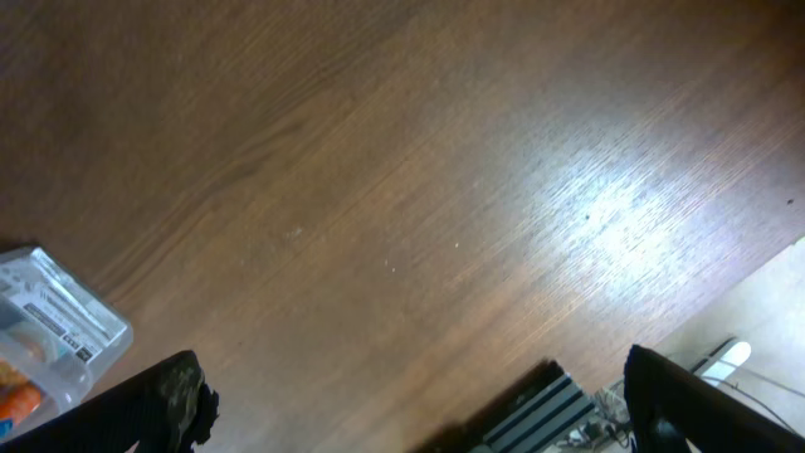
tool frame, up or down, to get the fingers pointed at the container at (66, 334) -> down
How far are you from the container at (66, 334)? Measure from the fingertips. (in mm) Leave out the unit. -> 312
